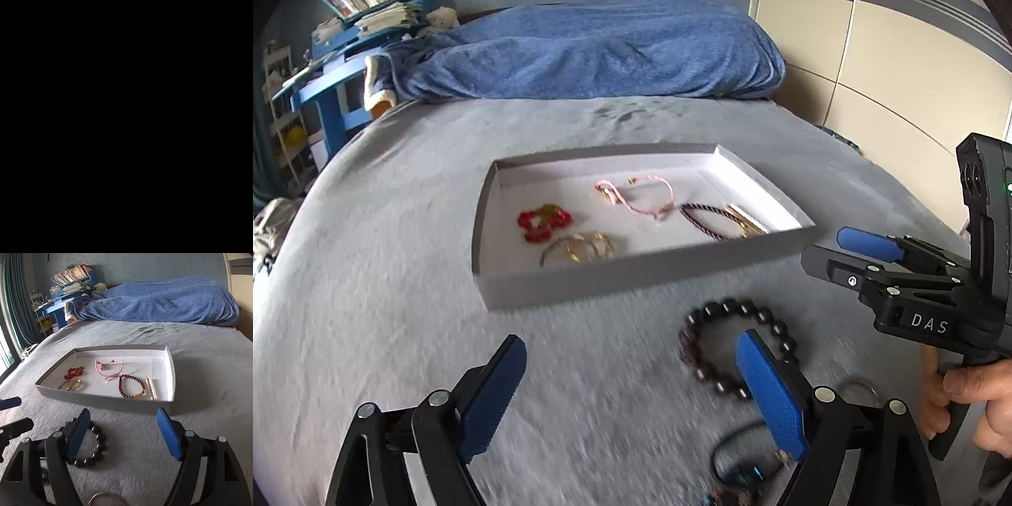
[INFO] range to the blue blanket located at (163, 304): 669 mm.
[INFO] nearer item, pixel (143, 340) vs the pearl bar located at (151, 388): The pearl bar located at (151, 388).
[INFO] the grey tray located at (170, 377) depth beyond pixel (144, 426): 44 mm.
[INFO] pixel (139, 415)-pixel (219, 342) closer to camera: Pixel (139, 415).
